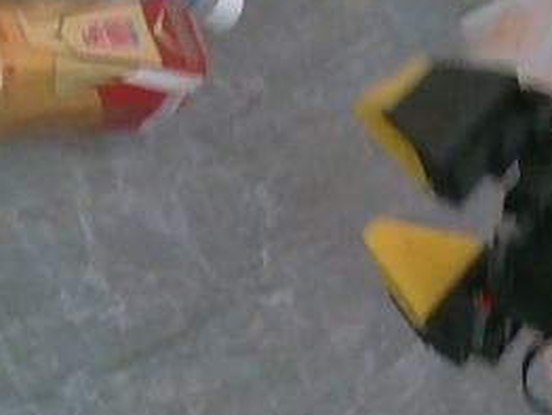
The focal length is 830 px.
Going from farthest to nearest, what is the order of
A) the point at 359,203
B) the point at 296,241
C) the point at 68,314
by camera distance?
1. the point at 359,203
2. the point at 296,241
3. the point at 68,314

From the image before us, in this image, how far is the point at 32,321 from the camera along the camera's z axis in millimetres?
407

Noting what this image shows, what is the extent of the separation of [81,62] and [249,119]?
7.64 inches

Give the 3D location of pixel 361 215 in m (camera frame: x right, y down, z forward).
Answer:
(0.066, 0.006, 0.636)

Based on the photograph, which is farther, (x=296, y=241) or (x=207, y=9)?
(x=296, y=241)

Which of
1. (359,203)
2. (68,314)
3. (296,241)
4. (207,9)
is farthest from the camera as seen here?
(359,203)

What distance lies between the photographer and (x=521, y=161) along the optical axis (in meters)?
0.34

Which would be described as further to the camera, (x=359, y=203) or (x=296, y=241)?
(x=359, y=203)

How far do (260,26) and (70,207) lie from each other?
9.52 inches

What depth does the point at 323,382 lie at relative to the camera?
54.4 cm

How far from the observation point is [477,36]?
3.024 feet

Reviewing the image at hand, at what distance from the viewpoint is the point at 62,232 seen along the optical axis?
436 millimetres

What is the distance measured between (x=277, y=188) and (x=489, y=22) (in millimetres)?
456

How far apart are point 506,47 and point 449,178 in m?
0.62

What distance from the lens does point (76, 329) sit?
42.4 cm

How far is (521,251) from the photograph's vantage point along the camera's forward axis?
0.34 metres

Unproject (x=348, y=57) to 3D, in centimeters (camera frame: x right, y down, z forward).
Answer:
(6.1, -12.5, 69.6)

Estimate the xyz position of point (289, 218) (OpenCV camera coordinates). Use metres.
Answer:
(0.010, 0.007, 0.574)

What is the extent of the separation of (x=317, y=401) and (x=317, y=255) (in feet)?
0.34

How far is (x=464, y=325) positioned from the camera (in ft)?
1.28

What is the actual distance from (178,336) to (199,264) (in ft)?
0.16

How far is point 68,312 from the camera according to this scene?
0.42m

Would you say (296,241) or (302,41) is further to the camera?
(302,41)
